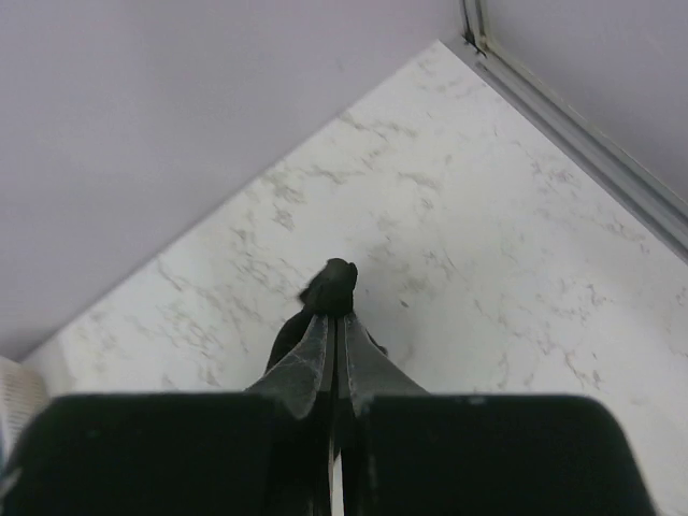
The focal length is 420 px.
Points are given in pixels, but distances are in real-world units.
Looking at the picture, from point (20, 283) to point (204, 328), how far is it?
31.9 cm

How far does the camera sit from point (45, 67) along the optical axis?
0.471 metres

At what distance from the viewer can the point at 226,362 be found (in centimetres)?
63.5

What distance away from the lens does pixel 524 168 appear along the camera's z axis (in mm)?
549

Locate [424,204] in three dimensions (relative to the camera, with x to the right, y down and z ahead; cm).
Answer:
(11.5, -7.6, 59.0)

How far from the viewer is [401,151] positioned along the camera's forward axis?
25.03 inches

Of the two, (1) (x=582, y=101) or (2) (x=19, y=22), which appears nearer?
(2) (x=19, y=22)

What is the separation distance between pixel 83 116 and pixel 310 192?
0.325m

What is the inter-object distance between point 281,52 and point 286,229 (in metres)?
0.258

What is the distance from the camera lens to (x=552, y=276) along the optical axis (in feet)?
1.609

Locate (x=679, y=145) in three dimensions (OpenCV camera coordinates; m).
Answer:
(0.362, -0.121, 0.445)

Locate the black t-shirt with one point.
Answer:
(333, 282)

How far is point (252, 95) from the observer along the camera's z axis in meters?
0.613

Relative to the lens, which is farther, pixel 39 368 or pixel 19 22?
pixel 39 368

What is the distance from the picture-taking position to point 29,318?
2.486 feet

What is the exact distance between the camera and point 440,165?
60.1cm

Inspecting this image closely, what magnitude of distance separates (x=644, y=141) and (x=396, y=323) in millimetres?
368

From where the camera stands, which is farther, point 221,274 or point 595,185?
point 221,274
